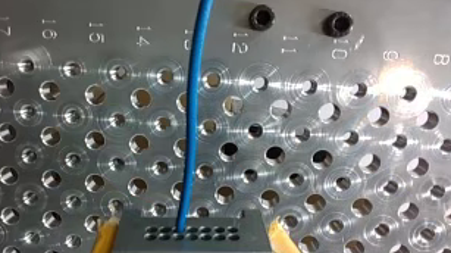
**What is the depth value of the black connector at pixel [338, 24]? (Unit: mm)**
Approximately 176 mm

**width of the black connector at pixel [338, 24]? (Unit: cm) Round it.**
Approximately 1 cm

